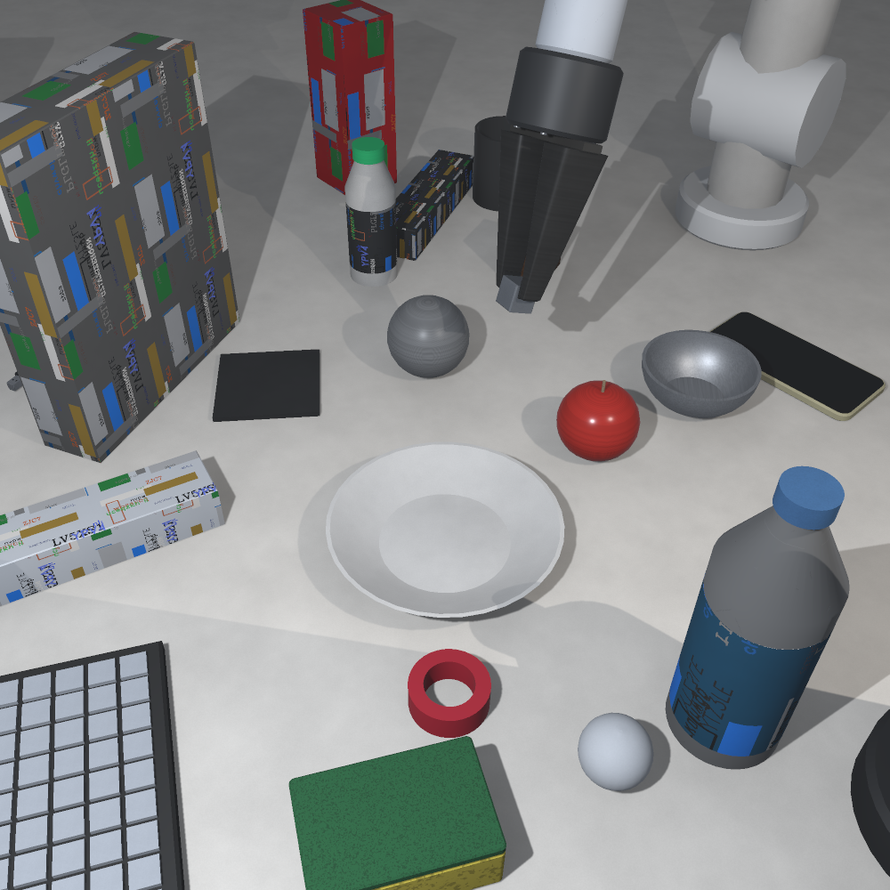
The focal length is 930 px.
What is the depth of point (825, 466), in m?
0.747
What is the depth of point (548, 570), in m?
0.631
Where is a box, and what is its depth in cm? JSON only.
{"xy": [431, 200], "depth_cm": 99.4}
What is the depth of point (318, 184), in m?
1.093
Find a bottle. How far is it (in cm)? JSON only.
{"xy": [760, 624], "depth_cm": 46.5}
